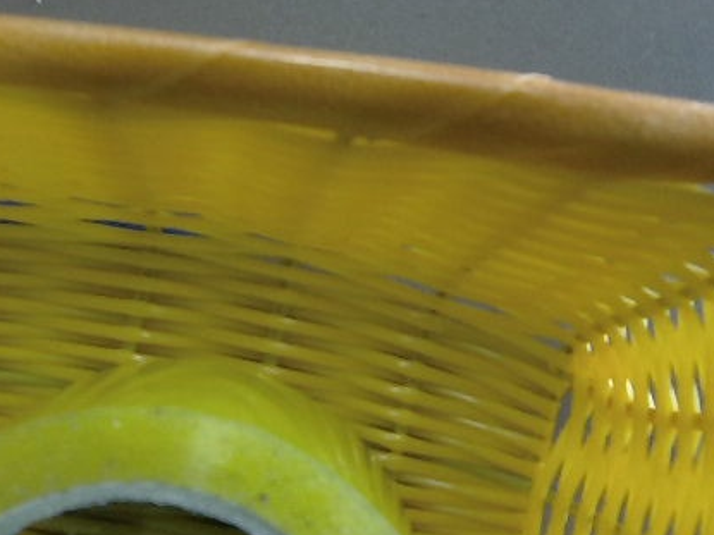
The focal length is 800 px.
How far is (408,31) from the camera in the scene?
0.601 feet

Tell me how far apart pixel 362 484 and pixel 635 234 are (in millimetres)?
65

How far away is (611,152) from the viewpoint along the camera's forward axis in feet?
0.40

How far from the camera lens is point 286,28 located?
18.2 centimetres

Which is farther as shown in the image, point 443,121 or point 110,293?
point 110,293

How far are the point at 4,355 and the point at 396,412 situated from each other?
88mm

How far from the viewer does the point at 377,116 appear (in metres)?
0.12

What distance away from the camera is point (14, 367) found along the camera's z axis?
0.17 m

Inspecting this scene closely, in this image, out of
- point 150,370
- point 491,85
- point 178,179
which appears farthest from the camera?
point 150,370

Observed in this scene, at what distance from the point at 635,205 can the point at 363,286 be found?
6.0cm

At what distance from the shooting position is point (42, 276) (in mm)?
170

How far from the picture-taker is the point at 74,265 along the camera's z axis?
0.17 m

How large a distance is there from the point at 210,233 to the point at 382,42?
6.0 cm

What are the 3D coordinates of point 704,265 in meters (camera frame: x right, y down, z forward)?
(0.060, 0.000, 0.144)

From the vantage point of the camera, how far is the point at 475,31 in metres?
0.18

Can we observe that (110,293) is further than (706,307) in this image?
Yes

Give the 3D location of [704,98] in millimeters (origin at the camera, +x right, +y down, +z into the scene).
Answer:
(78, -38, 187)

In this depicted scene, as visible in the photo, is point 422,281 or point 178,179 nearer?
point 178,179

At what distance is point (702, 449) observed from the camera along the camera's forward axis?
0.15 m

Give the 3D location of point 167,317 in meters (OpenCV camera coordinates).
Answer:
(-0.041, 0.011, 0.171)

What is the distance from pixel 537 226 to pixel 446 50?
0.06 meters

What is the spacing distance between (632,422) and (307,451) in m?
0.07

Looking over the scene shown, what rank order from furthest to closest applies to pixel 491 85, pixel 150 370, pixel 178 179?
pixel 150 370 → pixel 178 179 → pixel 491 85
